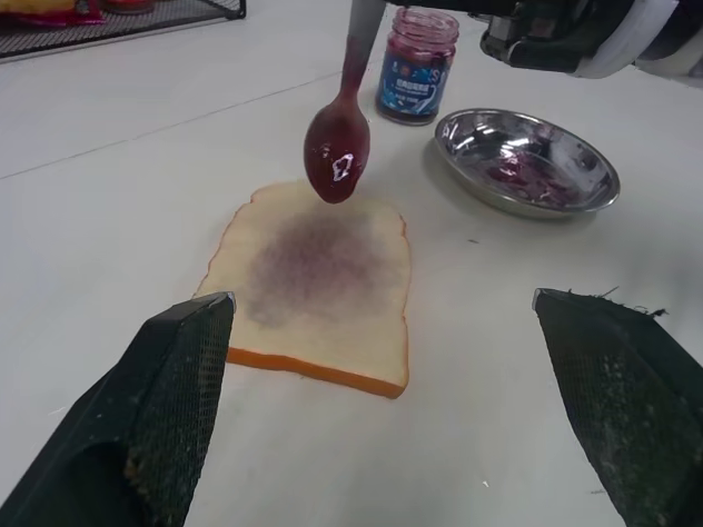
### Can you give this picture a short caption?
A jam-covered spoon hovers over a stained slice of bread on a white tabletop.

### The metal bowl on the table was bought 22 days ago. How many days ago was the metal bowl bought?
The metal bowl was bought 22 days ago.

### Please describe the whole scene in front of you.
A slice of bread with a purplish stain in the middle lies on a white surface, with a spoon coated in dark red jam above it. Behind it are an open glass jar with a blue label and a shiny metal bowl with red residue inside. Part of another robotic device shows at the top right, a black mesh tray sits at the top left, and two dark gripper jaws frame the view.

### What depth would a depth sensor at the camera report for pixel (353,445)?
18.2 centimetres

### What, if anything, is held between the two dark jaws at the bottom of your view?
Nothing, they're open and empty.

